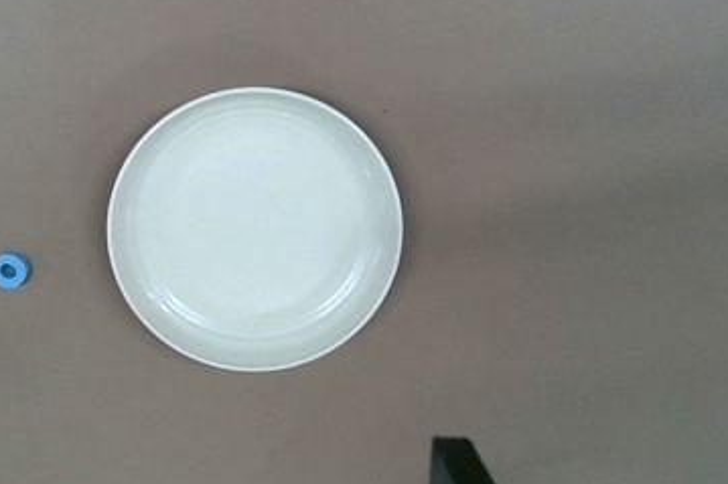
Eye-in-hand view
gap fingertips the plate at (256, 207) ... 0.382 meters
